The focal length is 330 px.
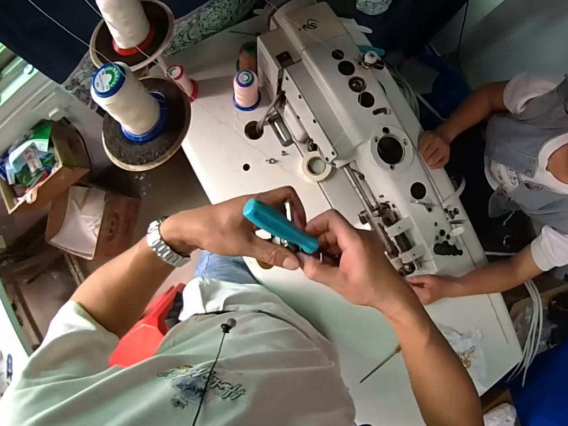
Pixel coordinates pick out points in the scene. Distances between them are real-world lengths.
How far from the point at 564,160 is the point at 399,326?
1.752 ft

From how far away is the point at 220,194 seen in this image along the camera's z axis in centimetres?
73.5

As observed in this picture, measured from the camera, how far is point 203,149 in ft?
2.361

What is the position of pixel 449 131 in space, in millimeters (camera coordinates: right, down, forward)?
(405, -207, 742)

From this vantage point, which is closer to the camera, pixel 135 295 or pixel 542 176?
pixel 135 295

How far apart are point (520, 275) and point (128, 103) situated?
894 millimetres

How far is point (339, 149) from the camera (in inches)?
21.46

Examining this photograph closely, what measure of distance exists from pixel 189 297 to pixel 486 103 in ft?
2.770

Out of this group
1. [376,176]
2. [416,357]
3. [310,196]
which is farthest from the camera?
[310,196]

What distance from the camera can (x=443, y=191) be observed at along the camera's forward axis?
0.756 metres

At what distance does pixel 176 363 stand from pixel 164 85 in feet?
1.060

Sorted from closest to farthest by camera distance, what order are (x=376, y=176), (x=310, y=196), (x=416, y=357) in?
(x=416, y=357), (x=376, y=176), (x=310, y=196)

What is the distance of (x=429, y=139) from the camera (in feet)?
2.329

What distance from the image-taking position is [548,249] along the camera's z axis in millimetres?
606

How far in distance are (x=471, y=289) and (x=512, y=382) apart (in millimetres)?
905

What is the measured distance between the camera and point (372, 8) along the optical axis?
0.756 m

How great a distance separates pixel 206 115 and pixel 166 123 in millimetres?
354

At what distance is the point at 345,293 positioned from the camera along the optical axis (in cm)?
35.6

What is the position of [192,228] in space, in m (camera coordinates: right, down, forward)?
(-0.101, 0.017, 0.358)

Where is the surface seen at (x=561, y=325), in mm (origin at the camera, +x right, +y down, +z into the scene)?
(1246, 517, 1064)

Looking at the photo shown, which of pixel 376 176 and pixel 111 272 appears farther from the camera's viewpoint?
pixel 376 176

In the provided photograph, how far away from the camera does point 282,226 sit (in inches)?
13.29
